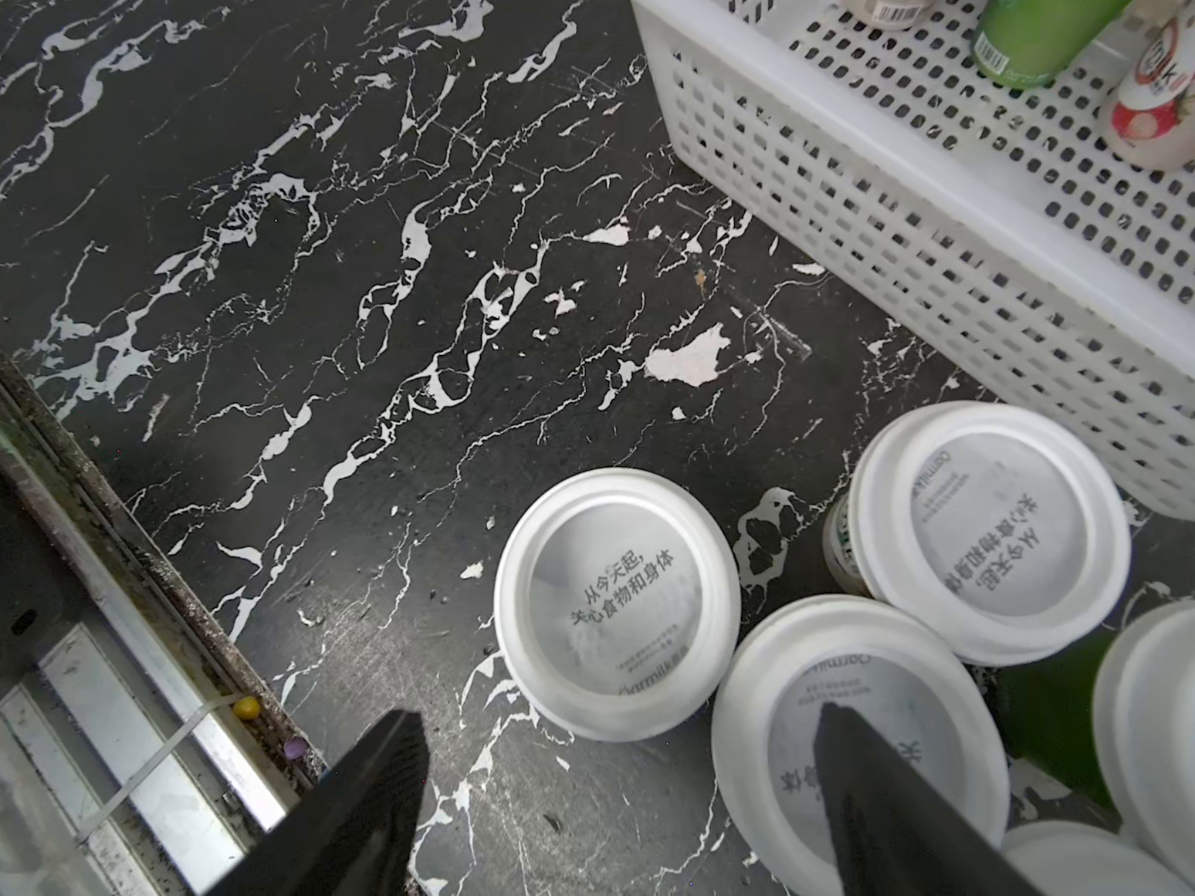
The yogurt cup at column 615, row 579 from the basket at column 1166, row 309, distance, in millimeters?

roughly 157mm

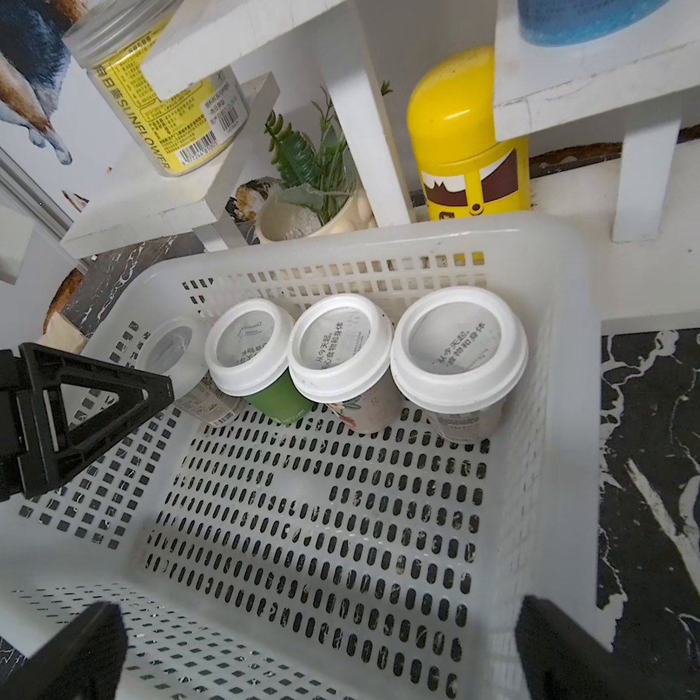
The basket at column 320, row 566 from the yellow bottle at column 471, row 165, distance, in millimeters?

roughly 261mm

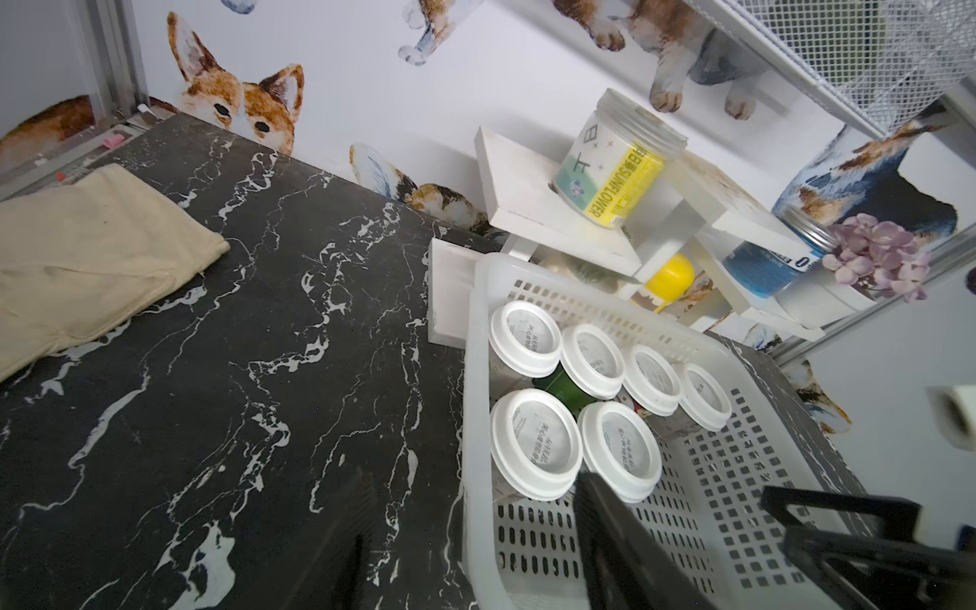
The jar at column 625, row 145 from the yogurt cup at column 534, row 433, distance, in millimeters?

roughly 227mm

